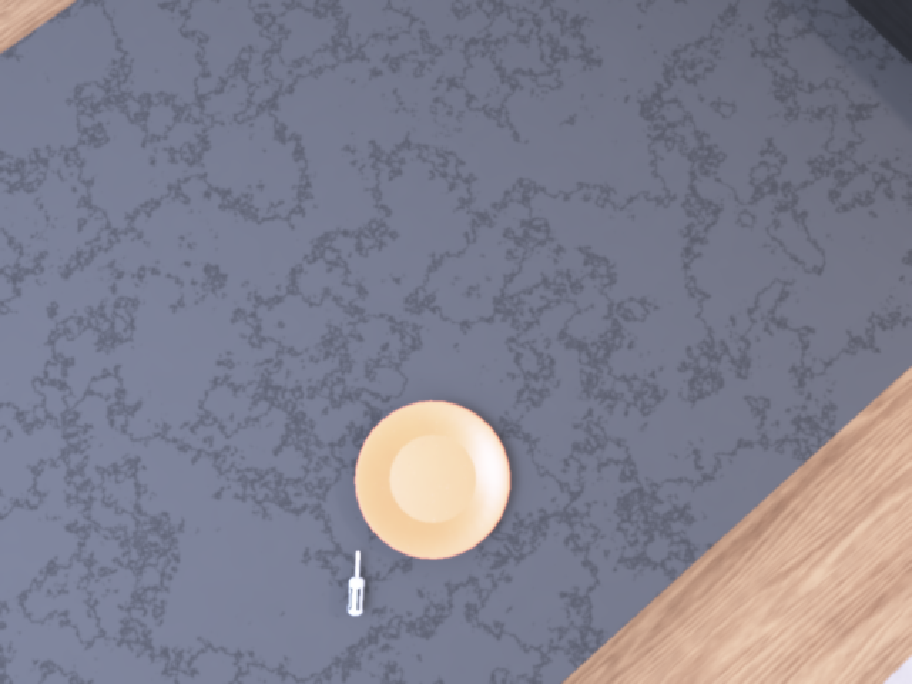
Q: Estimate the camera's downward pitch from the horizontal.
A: 80 degrees
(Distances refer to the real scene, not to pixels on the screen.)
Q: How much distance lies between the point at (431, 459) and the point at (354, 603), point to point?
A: 193 mm
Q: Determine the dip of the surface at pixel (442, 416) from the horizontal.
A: 16 degrees
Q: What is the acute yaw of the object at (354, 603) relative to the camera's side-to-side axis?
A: 89 degrees
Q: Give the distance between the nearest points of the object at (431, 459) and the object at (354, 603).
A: 31 mm
